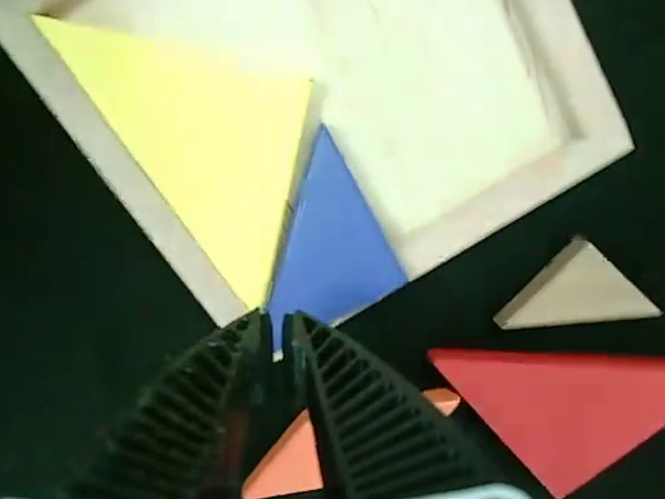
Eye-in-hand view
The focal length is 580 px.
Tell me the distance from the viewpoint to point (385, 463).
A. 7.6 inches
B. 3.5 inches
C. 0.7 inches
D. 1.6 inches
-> B
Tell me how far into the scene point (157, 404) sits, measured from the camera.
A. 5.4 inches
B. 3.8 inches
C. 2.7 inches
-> B
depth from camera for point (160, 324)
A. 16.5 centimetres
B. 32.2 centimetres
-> A
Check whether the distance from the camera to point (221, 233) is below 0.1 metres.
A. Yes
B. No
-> B
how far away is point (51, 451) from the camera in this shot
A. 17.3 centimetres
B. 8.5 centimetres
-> A
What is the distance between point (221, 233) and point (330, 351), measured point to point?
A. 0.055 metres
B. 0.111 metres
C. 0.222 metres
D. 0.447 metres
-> A
